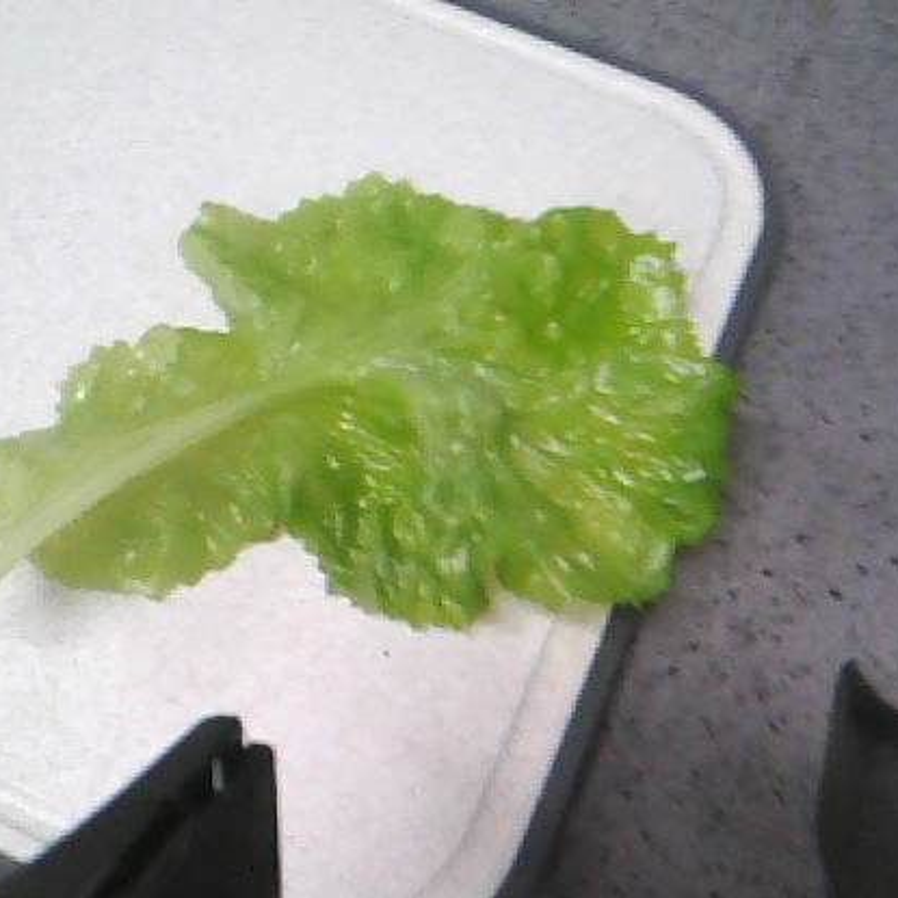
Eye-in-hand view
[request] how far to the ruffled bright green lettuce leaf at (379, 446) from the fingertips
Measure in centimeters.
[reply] ~11.8 cm
